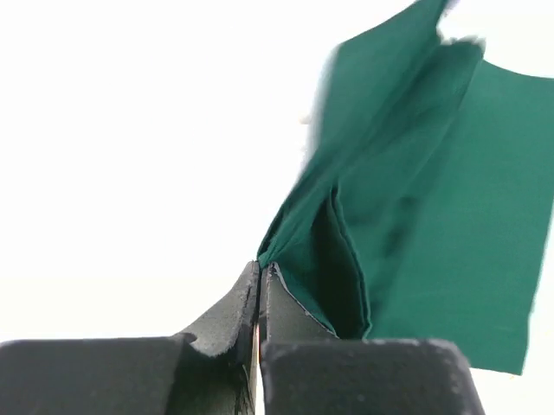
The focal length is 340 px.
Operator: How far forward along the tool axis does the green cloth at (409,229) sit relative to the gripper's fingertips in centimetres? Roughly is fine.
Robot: 12
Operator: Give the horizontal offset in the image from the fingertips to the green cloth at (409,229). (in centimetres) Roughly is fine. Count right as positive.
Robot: 13
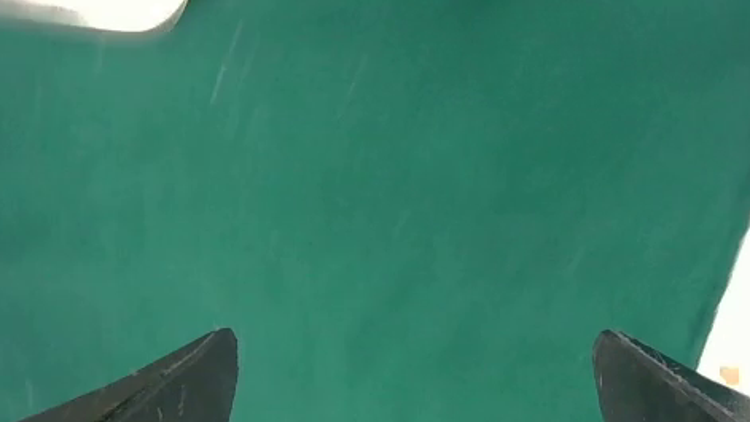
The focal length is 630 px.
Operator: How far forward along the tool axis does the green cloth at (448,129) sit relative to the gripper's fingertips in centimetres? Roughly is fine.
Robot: 11
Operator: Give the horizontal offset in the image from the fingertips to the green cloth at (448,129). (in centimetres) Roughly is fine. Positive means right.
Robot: 1
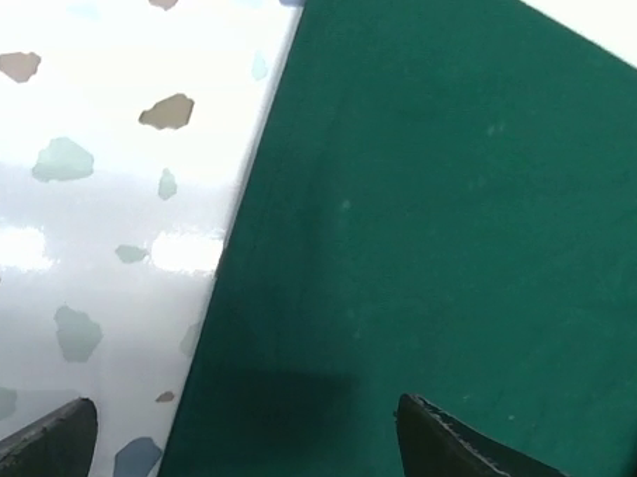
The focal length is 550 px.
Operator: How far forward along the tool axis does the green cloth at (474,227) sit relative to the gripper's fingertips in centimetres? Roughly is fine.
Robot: 6
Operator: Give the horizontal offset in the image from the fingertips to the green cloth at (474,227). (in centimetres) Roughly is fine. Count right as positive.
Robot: 7
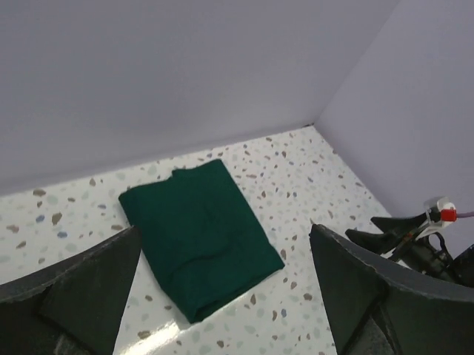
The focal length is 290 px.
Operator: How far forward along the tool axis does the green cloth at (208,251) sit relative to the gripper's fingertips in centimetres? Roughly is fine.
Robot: 20
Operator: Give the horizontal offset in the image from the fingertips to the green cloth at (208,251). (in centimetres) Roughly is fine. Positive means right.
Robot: -6
